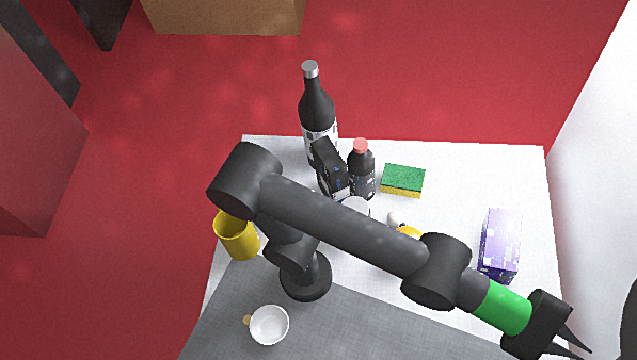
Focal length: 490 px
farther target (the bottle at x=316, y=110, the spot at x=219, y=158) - The spot at x=219, y=158
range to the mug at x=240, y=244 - 98.2cm
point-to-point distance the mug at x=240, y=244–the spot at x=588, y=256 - 66.1cm
